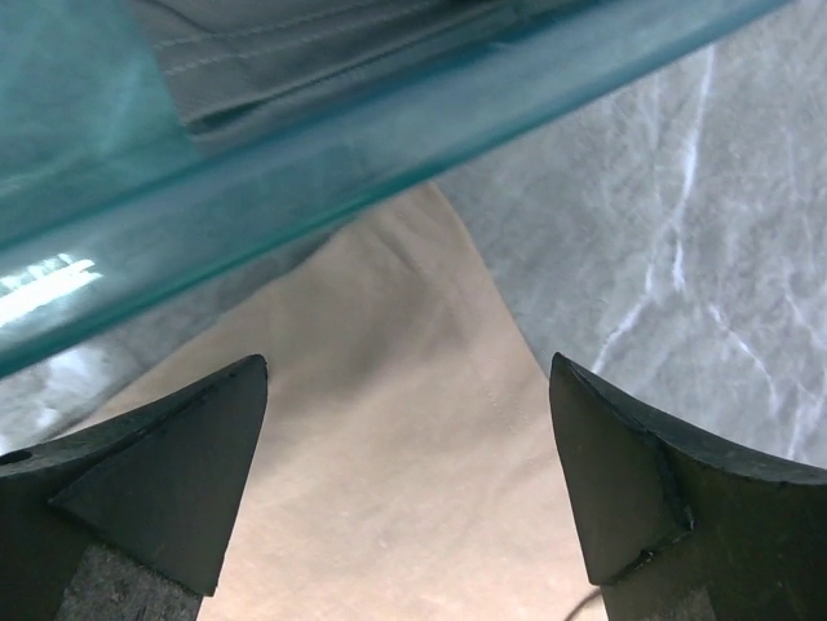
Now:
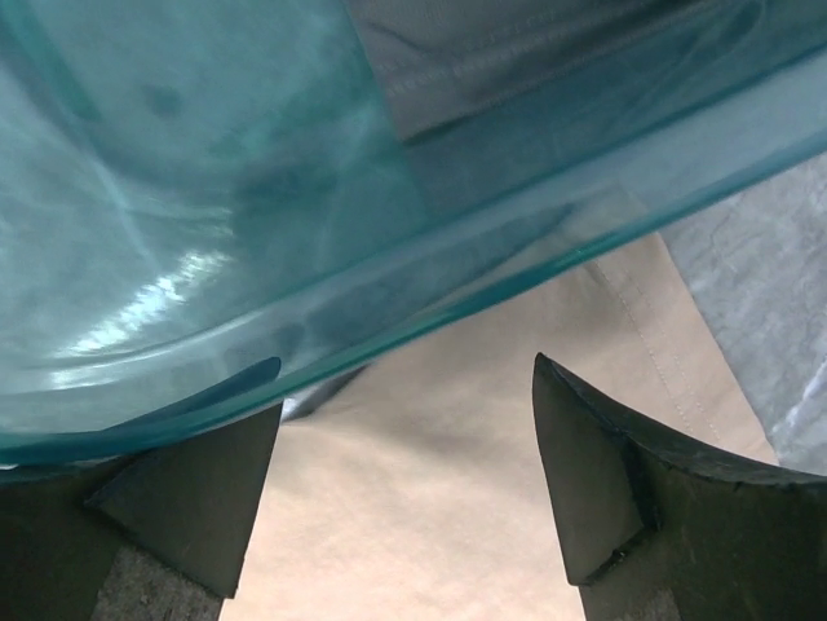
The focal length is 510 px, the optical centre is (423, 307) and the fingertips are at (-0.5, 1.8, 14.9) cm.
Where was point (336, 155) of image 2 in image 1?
[96, 130]
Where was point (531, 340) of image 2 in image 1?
[348, 335]
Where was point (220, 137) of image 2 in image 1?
out of view
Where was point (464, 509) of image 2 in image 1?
[276, 517]
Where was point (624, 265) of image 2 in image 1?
[434, 253]
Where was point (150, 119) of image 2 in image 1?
out of view
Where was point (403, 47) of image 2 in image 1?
[183, 25]
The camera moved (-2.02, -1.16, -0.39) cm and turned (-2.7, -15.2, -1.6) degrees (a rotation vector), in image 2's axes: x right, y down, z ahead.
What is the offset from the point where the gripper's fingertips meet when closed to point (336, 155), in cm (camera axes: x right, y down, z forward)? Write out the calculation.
Match in image 1: (96, 130)
Lens distortion: small
With the camera's turn undone = (96, 130) rotated by (2.7, 15.2, 1.6) degrees = (264, 119)
Parallax in x = 264 - 336 = -72 px
Pixels from centre = 264 - 423 = -159 px
Depth = (focal length × move right - pixels from centre × move ahead) / parallax = (510 × (-2.02) - (-159) × (-0.39)) / (-72) = (-1030.2 - 62.01) / (-72) = -1092.21 / (-72) = 15.2 cm
Right of the camera = (x - centre x) × depth / focal length = (336 - 423) × 15.2 / 510 = -2.6 cm
Down from the camera = (y - centre y) × depth / focal length = (155 - 307) × 15.2 / 510 = -4.5 cm
From the fingertips = (right, down, depth) - fingertips = (-2.6, -4.5, 15.2) - (-0.5, 1.8, 14.9) = (-2.1, -6.3, 0.3) cm
Would the fingertips close on that exact spot? no
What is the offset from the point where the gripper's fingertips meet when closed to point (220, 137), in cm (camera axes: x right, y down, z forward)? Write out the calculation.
Match in image 1: out of view, so can't triangulate
Estimated depth ≈ 13.9 cm
Right of the camera = (x - centre x) × depth / focal length = (220 - 423) × 13.9 / 510 = -5.5 cm
Down from the camera = (y - centre y) × depth / focal length = (137 - 307) × 13.9 / 510 = -4.6 cm
From the fingertips = (right, down, depth) - fingertips = (-5.5, -4.6, 13.9) - (-0.5, 1.8, 14.9) = (-5.0, -6.4, -1.0) cm
Would the fingertips close on that exact spot? no
